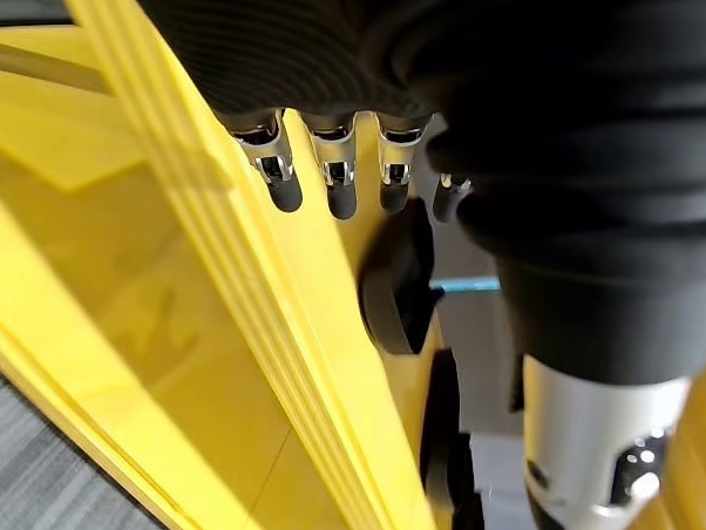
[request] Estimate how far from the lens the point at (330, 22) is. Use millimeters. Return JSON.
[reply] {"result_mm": 67}
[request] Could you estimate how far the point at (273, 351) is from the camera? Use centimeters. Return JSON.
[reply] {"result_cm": 24.0}
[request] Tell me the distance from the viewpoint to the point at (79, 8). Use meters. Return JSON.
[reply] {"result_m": 0.173}
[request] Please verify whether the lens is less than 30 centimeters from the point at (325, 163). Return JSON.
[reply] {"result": true}
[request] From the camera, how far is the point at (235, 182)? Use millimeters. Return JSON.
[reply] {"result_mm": 189}
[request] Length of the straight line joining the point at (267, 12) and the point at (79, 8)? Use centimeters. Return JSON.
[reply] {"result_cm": 16.4}
